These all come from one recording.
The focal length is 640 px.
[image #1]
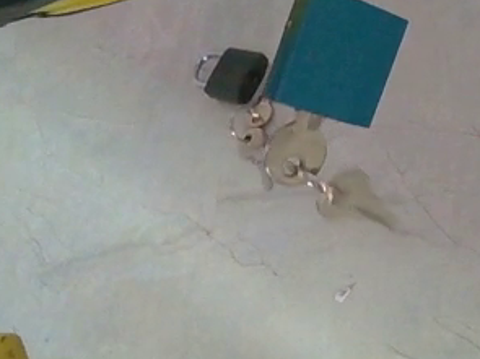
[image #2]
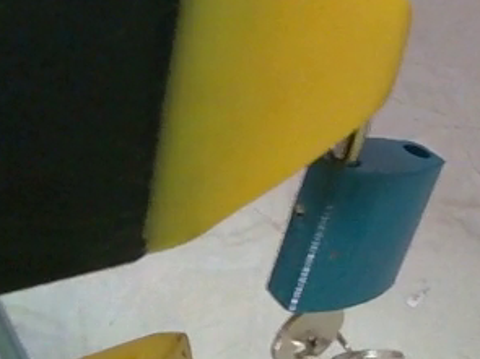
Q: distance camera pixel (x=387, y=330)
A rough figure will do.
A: 27 cm
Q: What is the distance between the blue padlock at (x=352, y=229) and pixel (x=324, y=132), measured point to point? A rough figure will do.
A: 3 cm
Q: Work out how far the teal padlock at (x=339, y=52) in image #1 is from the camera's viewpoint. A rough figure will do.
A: 12 cm
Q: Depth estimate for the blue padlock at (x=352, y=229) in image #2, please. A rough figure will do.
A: 9 cm
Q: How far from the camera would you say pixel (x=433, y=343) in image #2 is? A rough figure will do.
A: 25 cm
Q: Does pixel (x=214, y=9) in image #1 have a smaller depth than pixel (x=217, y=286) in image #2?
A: no
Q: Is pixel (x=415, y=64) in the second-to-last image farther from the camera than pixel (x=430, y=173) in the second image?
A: yes
